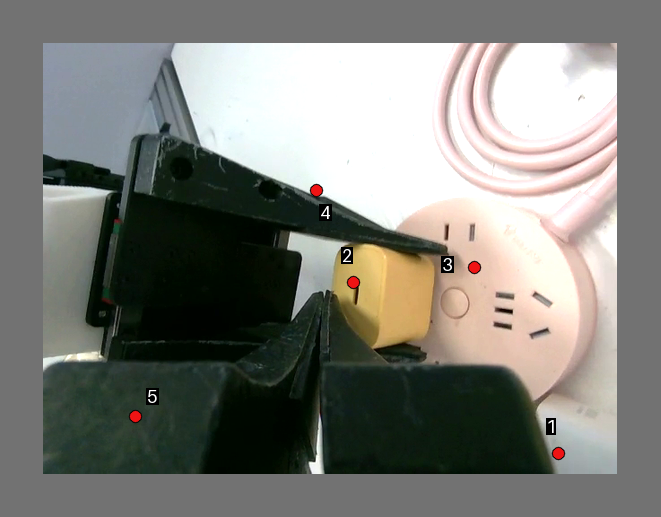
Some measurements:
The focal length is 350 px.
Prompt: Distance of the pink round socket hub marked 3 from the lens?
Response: approx. 15.8 centimetres

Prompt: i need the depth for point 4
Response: approx. 28.1 centimetres

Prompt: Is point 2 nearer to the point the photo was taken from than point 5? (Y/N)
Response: N

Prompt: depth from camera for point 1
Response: approx. 15.6 centimetres

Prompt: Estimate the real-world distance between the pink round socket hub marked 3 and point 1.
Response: approx. 9.1 centimetres

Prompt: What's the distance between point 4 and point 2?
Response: approx. 15.0 centimetres

